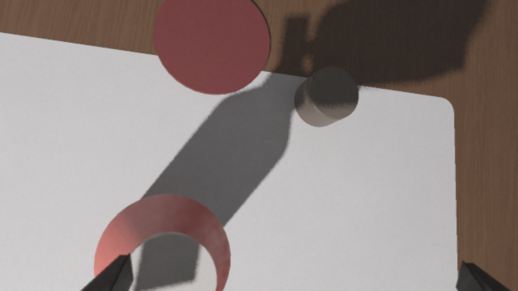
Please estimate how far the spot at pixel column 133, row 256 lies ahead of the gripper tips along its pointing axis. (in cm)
1.1 centimetres
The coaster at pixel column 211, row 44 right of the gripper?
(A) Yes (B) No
B
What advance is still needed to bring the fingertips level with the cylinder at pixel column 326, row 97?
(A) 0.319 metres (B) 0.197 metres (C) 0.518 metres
B
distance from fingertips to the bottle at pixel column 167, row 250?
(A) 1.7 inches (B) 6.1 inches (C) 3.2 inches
A
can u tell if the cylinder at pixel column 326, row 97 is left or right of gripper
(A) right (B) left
A
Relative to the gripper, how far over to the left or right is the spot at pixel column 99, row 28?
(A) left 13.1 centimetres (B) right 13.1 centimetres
A
